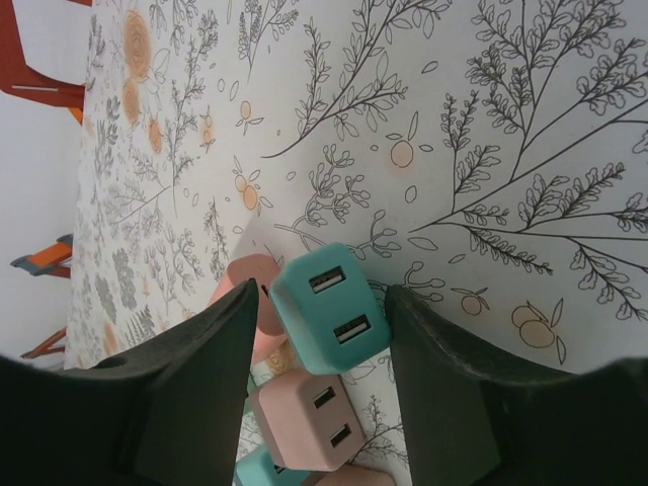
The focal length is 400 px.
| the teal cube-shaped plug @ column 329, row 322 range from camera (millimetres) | 129 |
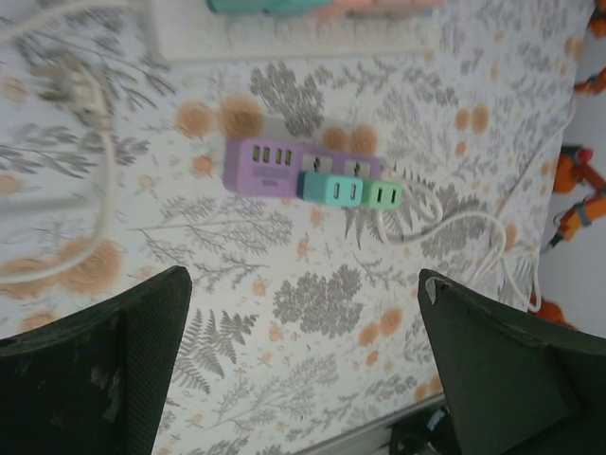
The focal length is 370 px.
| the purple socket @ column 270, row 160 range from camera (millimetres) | 319 |
